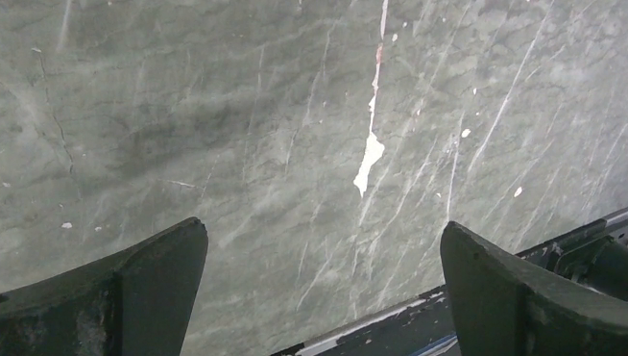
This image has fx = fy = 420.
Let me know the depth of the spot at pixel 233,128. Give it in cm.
19.1cm from the camera.

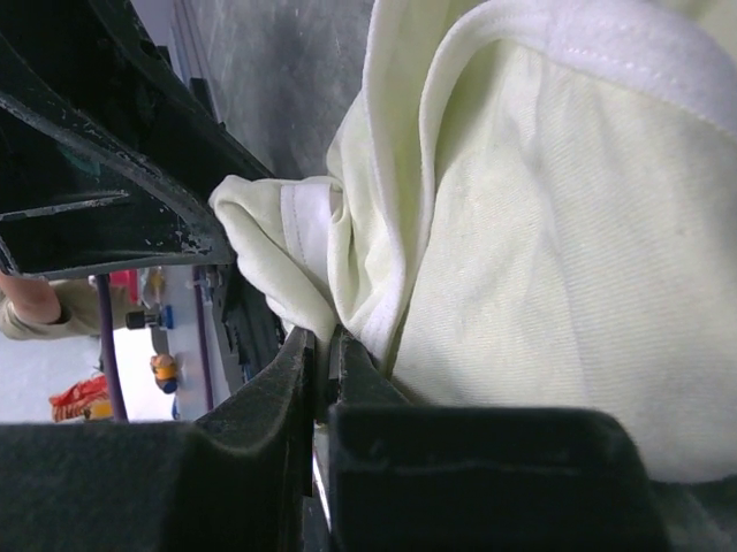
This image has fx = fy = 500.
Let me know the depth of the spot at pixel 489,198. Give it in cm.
9.7cm from the camera.

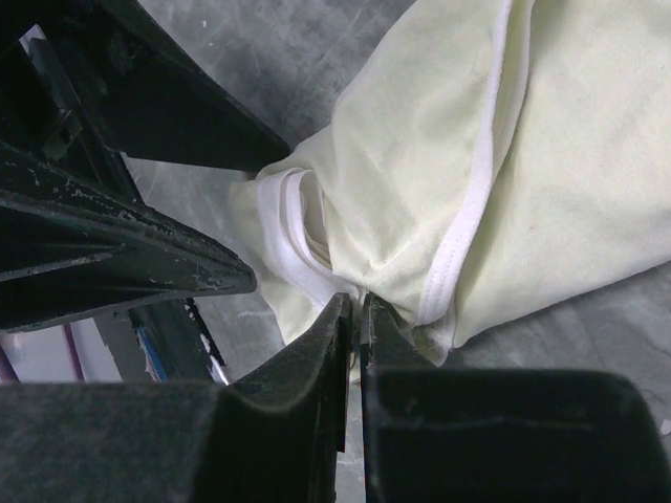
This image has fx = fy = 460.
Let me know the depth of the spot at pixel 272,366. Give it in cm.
9.2cm from the camera.

